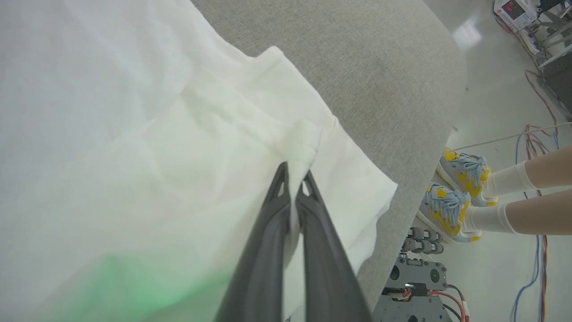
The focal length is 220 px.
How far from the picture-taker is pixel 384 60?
0.760ft

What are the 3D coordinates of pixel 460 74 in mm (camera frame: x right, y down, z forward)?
(247, -109, 298)

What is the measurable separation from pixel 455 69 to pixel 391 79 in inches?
5.58

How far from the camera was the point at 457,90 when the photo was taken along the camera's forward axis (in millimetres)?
280

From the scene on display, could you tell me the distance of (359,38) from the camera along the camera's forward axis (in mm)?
229

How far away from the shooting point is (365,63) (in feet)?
0.729

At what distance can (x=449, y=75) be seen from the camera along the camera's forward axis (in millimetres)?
280

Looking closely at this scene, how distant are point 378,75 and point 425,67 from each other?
0.270 ft

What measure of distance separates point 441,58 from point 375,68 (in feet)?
0.434

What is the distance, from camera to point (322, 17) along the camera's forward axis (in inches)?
8.69

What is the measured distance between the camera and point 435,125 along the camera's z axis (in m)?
0.237

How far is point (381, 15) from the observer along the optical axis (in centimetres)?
25.2

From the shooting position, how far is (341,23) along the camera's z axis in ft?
0.744

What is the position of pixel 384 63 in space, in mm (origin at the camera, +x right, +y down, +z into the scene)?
(107, -95, 231)

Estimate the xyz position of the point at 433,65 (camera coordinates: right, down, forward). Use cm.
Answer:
(18.8, -11.0, 26.9)
